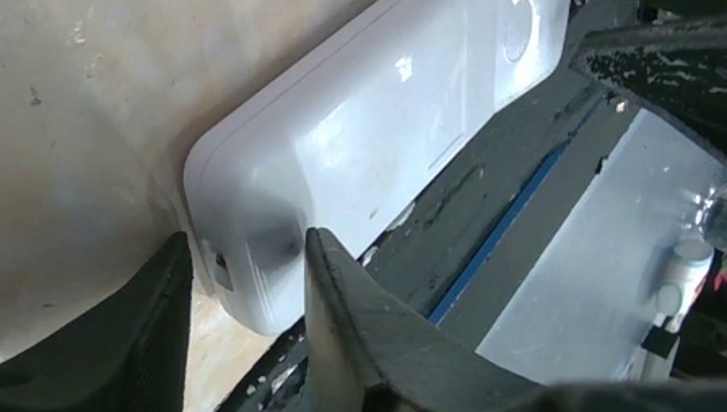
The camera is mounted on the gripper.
Which one is more in the foreground, the surface at (104, 365) or the surface at (578, 78)?
A) the surface at (578, 78)
B) the surface at (104, 365)
B) the surface at (104, 365)
How far is the surface at (685, 346) from me, looking through this camera?
A) 767 mm
B) 464 mm
A) 767 mm
Checking: how far is the surface at (103, 184) from my camera right now?
A) 60 mm
B) 179 mm
C) 86 mm
D) 124 mm
D) 124 mm
